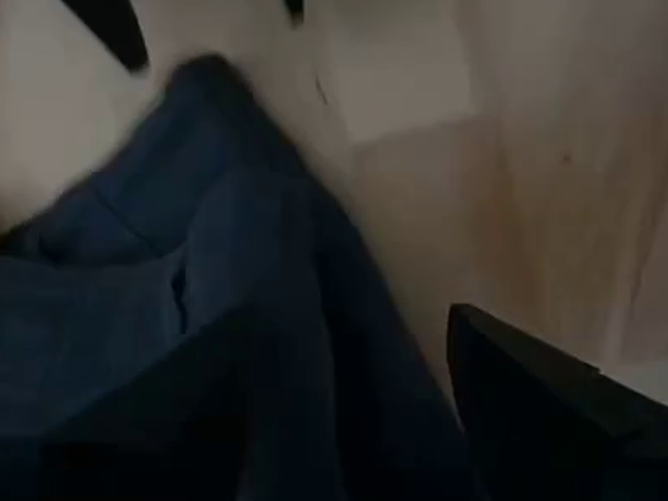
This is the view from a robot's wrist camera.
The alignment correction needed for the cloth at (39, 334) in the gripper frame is 4 inches to the left and 2 inches down.
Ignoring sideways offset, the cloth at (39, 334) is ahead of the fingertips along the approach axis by 3 inches.
